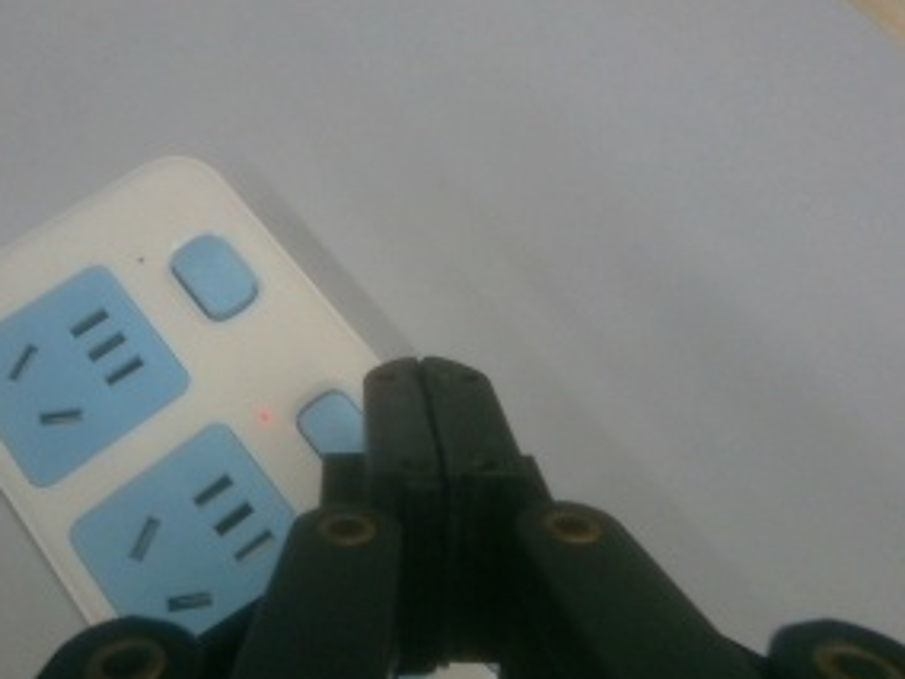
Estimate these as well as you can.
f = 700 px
the blue switch at [218, 278] aperture needed = 1.3 centimeters
true distance the power strip at [148, 361] to the blue switch at [218, 278] = 2.2 centimeters
sensor-to-blue switch at [218, 278] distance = 14.0 centimeters
